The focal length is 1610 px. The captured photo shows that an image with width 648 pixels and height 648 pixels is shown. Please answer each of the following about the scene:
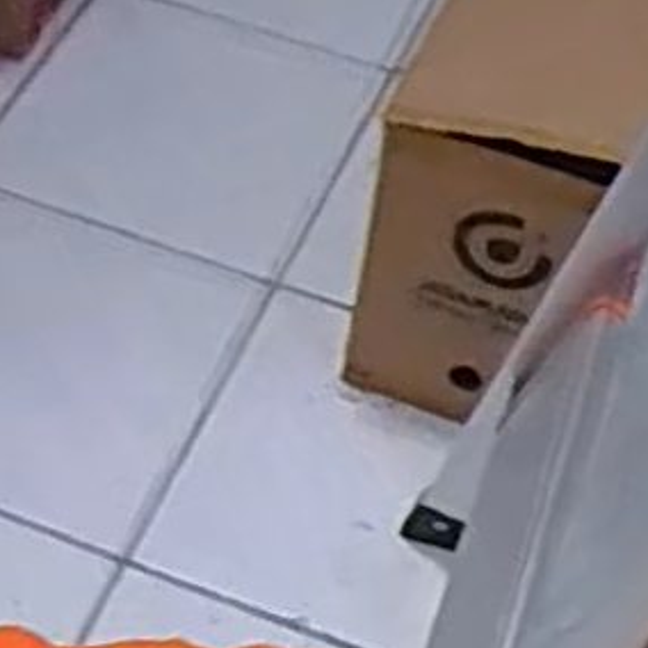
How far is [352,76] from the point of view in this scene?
4.693 ft

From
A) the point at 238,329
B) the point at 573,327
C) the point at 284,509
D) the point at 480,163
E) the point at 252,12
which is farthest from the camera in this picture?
the point at 252,12

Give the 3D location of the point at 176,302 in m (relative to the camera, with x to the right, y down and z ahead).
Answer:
(-0.122, -0.018, 1.327)

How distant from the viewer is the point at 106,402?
4.215ft

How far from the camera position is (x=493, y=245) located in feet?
3.614

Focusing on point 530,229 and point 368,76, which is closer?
point 530,229

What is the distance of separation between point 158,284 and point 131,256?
33 millimetres

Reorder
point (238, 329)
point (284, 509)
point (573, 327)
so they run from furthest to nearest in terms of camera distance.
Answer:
1. point (238, 329)
2. point (284, 509)
3. point (573, 327)

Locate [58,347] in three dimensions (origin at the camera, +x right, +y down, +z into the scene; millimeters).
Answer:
(-219, 19, 1317)

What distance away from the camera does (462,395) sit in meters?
1.194

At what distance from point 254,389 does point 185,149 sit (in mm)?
251

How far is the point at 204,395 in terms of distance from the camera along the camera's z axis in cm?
128.0

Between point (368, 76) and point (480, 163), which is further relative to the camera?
point (368, 76)

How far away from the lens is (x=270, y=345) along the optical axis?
1.291 meters

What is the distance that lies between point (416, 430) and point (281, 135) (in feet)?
1.114

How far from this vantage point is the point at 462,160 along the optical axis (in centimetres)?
106.0

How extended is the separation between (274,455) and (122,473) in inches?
4.95

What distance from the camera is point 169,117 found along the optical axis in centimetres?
142.8

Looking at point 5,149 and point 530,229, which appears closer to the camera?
point 530,229

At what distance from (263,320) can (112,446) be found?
0.161 metres

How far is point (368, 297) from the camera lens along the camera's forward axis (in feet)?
3.925

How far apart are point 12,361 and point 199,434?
0.562ft

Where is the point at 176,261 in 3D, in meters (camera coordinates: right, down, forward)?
(-0.123, -0.053, 1.341)
